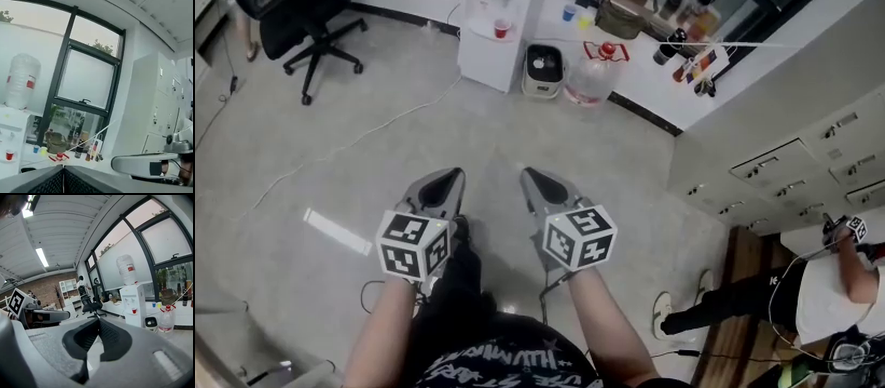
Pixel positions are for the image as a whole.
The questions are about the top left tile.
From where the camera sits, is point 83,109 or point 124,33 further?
point 124,33

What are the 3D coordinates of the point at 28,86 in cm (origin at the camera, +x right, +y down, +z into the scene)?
(-54.3, -10.4, 77.3)

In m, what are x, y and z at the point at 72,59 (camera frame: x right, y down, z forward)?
(-0.320, -0.550, 1.563)

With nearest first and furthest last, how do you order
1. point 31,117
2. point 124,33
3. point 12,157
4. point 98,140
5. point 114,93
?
1. point 12,157
2. point 31,117
3. point 98,140
4. point 114,93
5. point 124,33

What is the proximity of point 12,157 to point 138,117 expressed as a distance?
1351 mm

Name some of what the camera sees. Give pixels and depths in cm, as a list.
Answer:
- small red cup (9, 156): 58.1 cm

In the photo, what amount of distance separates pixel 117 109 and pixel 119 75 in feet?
1.819

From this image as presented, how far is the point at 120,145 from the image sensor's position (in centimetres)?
133.1

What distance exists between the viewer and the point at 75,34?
1636 millimetres

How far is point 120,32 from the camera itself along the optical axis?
2.054m

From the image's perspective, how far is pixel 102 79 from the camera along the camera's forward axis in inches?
70.33

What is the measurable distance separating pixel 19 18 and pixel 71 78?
49.68 inches

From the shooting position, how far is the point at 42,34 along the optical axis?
1396 millimetres

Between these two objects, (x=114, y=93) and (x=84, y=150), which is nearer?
(x=84, y=150)

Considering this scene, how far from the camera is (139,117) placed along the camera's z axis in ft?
4.112

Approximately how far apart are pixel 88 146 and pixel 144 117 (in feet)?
2.873

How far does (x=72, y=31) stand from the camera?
1611mm

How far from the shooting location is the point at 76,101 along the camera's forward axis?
4.969ft
